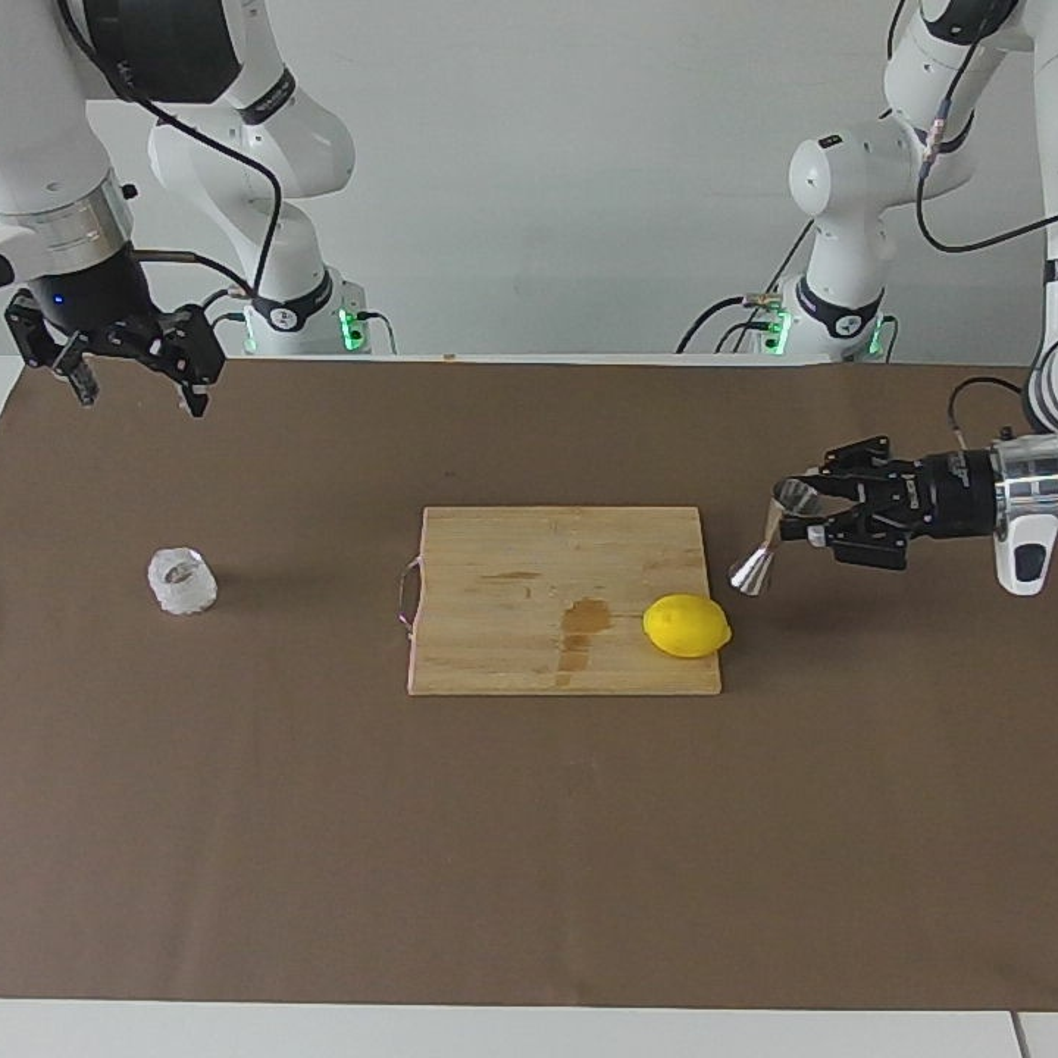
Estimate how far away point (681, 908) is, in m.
0.831
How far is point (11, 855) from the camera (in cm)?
84.9
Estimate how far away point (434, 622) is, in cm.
98.6
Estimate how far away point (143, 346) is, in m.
0.670
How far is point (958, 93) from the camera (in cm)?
98.9
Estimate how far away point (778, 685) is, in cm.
96.6
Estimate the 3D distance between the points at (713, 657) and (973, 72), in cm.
68.4
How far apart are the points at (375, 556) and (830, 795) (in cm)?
56.0
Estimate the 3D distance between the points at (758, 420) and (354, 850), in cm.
72.8
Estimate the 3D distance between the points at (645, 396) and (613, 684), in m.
0.442
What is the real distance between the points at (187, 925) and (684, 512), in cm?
67.4
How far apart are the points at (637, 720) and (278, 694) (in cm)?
37.8
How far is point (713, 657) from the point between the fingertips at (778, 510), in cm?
21.1
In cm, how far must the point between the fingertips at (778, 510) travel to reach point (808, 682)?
24.7
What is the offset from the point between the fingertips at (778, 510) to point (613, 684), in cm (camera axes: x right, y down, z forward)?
-13.9, 17.9, 13.2
